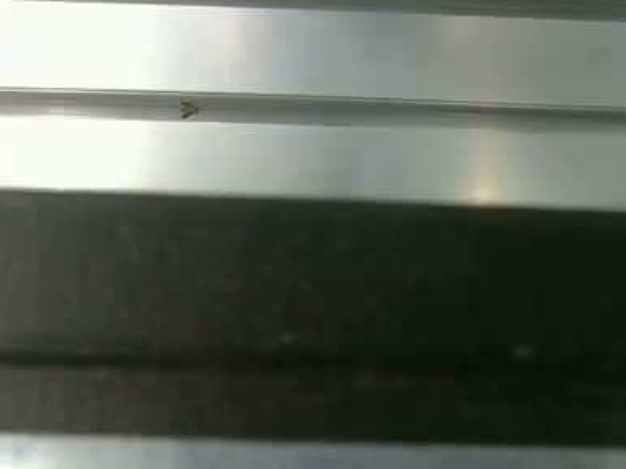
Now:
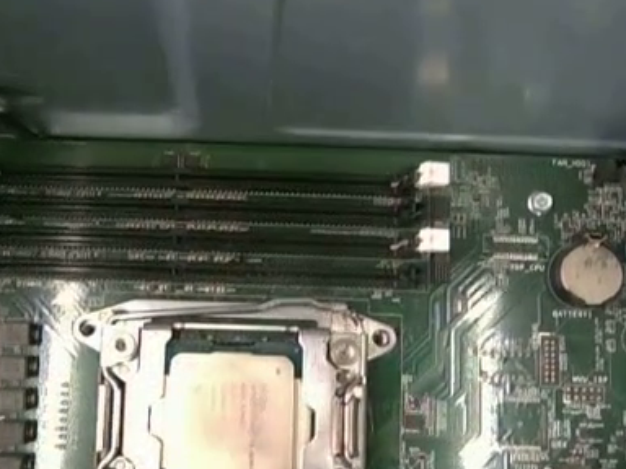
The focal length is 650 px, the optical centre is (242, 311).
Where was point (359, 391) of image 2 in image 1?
out of view
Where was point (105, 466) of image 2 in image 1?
out of view
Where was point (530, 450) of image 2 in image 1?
out of view
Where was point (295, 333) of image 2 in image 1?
out of view
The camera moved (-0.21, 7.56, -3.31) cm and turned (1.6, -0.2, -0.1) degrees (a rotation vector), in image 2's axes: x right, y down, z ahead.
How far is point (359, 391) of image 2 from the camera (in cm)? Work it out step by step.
In image 1: out of view, so can't triangulate
Depth by eye ≈ 20.0 cm
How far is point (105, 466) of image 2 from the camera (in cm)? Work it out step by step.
In image 1: out of view, so can't triangulate
Depth by eye ≈ 19.9 cm
